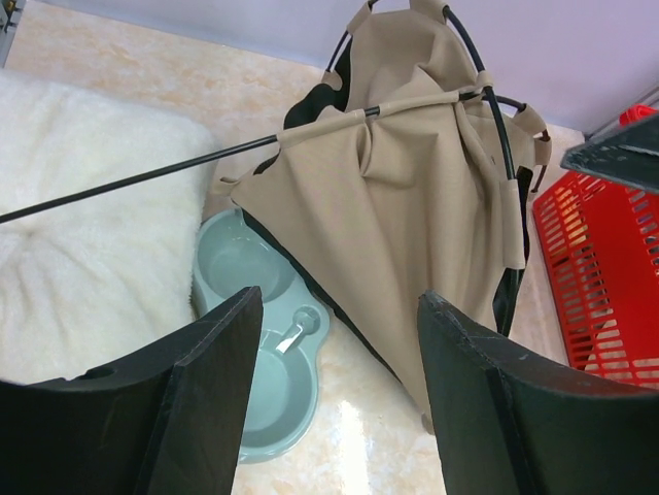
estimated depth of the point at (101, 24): 60.8 centimetres
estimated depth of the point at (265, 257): 54.3 centimetres
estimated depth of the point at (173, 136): 44.7 centimetres
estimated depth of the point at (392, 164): 35.1 centimetres
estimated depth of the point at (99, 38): 59.7 centimetres
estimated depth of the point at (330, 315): 54.9 centimetres
